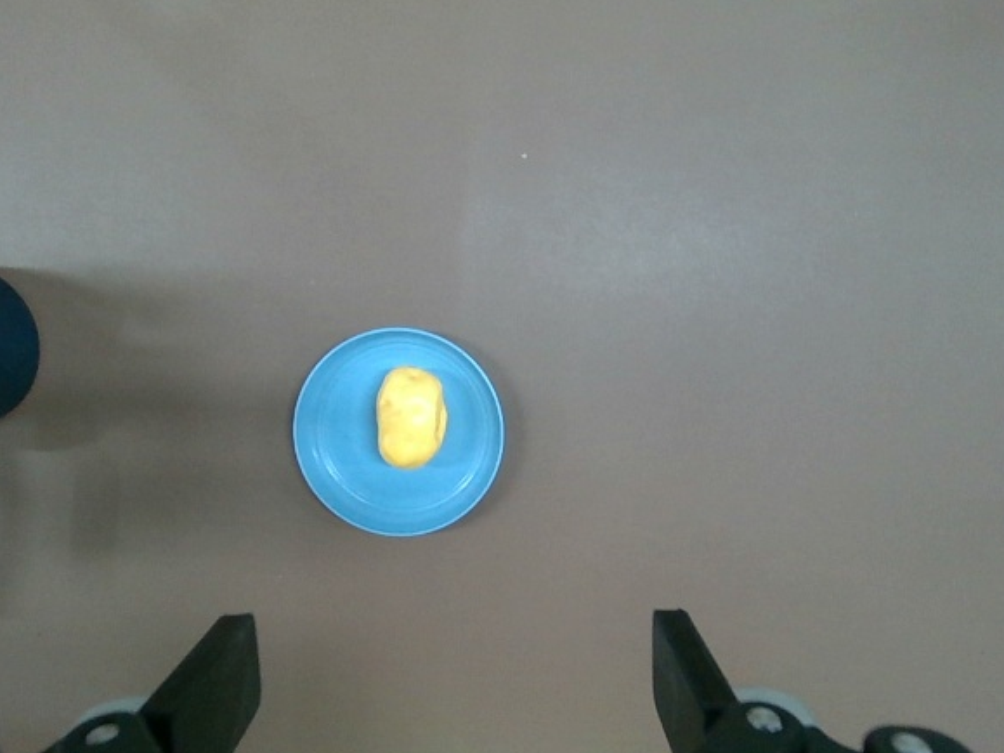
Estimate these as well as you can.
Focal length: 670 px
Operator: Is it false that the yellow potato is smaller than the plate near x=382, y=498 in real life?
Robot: No.
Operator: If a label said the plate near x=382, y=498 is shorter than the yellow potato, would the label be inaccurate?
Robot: Yes.
